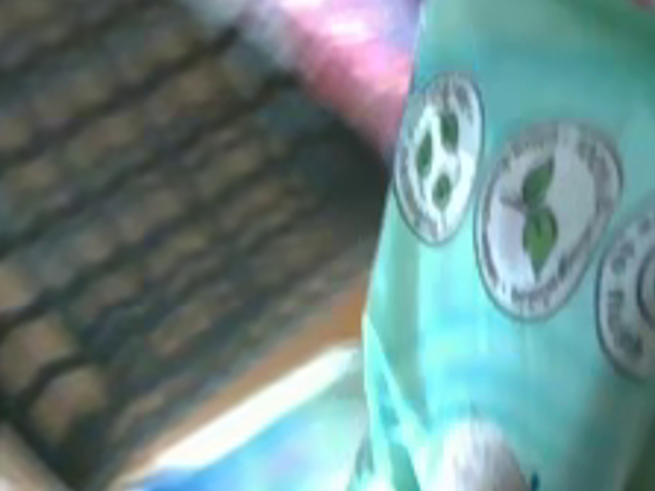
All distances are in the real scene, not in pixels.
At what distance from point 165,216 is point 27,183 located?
2.79 inches

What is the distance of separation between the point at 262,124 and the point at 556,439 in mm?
488

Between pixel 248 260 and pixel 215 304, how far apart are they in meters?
0.03

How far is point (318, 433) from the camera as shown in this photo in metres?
1.09

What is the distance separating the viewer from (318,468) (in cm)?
109.7

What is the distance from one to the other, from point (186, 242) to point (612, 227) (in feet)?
1.63

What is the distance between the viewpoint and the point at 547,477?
75 millimetres

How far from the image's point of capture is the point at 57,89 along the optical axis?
1.726 ft

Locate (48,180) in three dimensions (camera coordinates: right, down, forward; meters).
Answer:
(-0.142, -0.034, 0.539)

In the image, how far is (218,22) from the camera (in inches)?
21.09

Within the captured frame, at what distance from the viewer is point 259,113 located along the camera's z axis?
1.811 ft

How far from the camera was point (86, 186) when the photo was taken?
0.54m

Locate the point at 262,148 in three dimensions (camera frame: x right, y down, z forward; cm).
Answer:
(-3.4, -5.5, 55.7)

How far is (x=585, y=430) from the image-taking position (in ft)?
0.24

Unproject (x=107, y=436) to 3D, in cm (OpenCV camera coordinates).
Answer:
(-12.4, 11.1, 58.3)

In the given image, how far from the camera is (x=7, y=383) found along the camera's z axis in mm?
558
